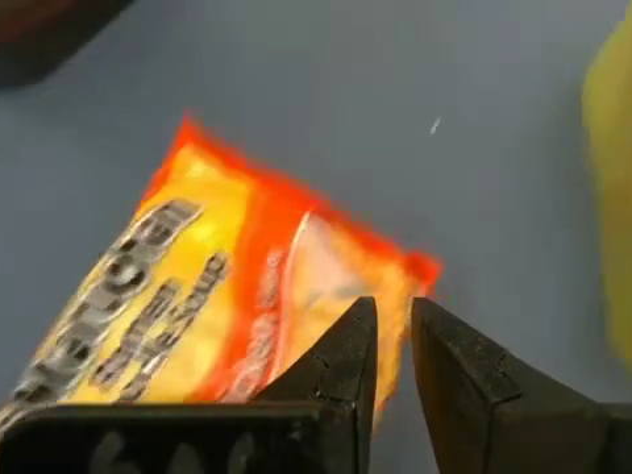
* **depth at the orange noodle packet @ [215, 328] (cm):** 14.0
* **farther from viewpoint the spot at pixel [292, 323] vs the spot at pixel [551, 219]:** spot at pixel [551, 219]
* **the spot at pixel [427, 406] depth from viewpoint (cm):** 8.7
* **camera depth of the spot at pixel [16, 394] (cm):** 13.1
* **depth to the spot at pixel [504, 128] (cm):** 21.1
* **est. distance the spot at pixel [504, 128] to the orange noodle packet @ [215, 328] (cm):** 17.0
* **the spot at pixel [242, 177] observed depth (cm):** 16.1
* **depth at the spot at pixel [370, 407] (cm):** 7.8
